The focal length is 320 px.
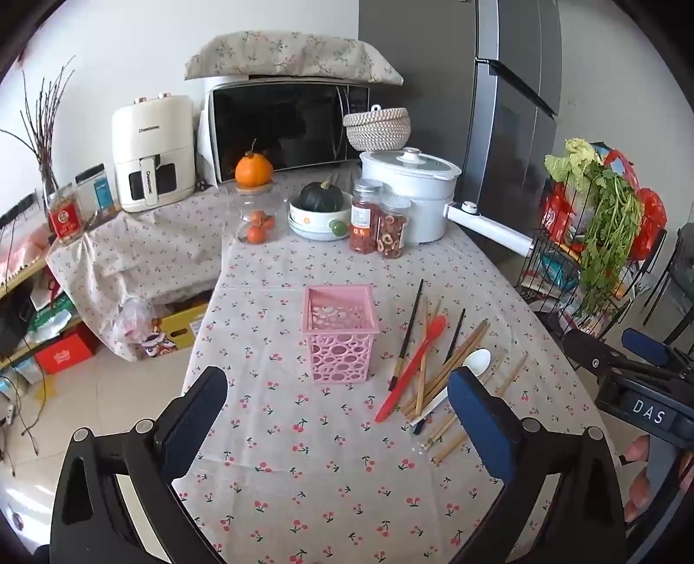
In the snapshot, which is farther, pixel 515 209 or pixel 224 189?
pixel 515 209

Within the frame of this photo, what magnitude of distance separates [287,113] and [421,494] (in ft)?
2.58

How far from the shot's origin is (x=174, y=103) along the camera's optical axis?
435 millimetres

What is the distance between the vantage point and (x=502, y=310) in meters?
0.43

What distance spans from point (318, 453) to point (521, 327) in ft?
1.29

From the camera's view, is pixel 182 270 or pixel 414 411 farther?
pixel 182 270

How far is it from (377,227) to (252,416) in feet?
1.36

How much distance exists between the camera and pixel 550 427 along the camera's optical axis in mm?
239

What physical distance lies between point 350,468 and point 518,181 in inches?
43.33

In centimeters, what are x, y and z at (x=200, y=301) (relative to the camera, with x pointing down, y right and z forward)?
(2.6, -41.3, 72.0)

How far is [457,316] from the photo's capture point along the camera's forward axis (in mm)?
423

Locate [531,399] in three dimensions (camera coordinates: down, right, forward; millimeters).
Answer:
(150, 271, 282)

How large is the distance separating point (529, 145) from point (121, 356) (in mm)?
1630

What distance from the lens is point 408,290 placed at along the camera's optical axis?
0.47 meters

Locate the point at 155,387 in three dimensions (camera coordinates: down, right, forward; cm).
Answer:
(27.4, -53.2, 60.3)

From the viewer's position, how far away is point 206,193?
61.7cm

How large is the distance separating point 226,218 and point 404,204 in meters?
0.48

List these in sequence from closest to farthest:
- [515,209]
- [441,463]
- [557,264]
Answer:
[441,463], [557,264], [515,209]

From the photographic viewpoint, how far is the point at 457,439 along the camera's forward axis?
254mm

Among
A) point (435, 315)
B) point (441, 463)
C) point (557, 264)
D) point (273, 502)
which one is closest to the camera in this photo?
point (273, 502)

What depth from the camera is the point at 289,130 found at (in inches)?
23.62

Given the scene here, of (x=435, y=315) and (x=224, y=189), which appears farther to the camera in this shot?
(x=224, y=189)

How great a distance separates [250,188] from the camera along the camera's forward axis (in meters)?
0.52
